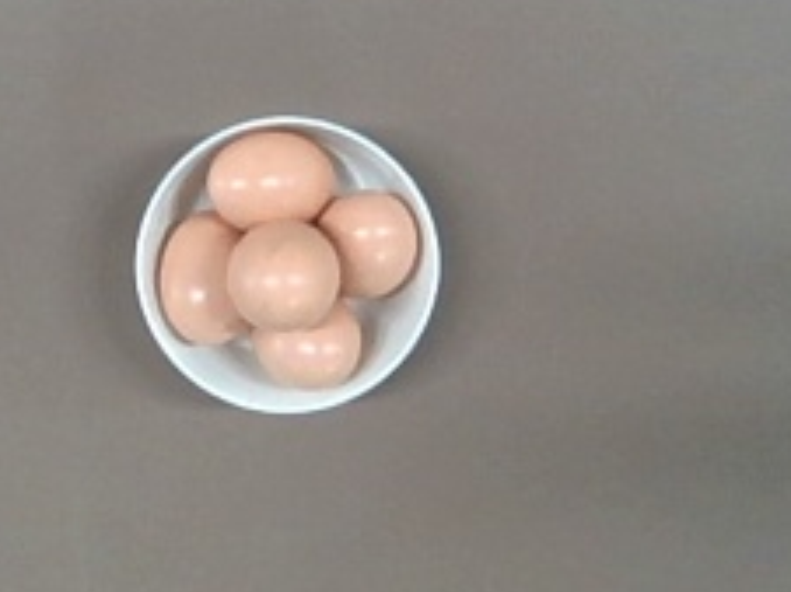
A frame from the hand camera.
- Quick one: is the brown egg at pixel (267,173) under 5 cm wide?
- yes
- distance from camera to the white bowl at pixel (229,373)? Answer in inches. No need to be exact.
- 22 in
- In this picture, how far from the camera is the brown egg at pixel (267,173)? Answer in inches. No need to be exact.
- 21 in
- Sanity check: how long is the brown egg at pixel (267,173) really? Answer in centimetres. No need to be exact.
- 5 cm
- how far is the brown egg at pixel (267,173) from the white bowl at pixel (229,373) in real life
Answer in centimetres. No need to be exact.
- 9 cm
